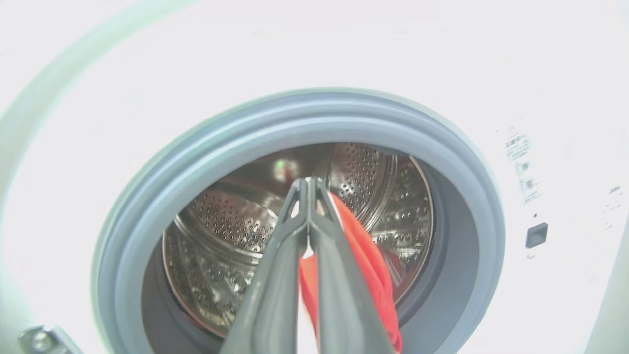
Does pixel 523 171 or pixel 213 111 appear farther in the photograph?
pixel 523 171

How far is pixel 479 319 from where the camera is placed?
9.50 inches

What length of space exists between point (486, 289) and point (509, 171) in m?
0.13

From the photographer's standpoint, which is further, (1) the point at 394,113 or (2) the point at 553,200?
(2) the point at 553,200

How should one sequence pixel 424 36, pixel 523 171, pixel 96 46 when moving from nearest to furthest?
pixel 96 46 < pixel 424 36 < pixel 523 171

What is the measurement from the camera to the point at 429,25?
0.14 metres

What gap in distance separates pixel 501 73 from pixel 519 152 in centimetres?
6.5

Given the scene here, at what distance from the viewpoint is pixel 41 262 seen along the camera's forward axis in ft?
0.50

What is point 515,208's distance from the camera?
0.20 m

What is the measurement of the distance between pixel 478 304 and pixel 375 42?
0.27m

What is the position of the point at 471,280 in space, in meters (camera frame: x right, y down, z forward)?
(0.162, 0.112, 0.244)

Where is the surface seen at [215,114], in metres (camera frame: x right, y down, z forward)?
(-0.058, -0.033, 0.145)

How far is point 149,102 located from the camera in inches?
5.42

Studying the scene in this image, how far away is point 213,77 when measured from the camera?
0.14 m

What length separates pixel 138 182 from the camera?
0.491 ft

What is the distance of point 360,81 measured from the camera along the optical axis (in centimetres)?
14.9

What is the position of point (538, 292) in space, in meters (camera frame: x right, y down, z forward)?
(0.228, 0.123, 0.235)

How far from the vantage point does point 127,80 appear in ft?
0.43

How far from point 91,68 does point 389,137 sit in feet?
0.56

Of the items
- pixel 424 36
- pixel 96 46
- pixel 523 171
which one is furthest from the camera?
pixel 523 171

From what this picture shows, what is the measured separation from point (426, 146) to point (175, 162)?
163 mm

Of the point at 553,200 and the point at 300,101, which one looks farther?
the point at 553,200

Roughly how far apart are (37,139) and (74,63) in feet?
0.16
